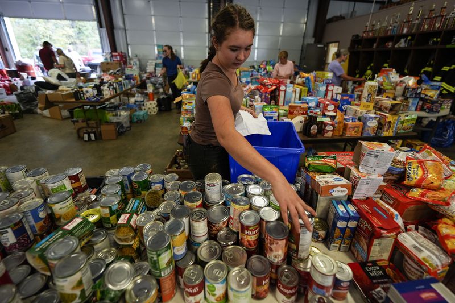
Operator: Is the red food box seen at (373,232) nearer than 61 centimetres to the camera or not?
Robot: nope
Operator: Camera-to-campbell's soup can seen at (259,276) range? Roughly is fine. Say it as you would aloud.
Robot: seventy-three centimetres
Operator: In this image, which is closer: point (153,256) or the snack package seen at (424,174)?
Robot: point (153,256)
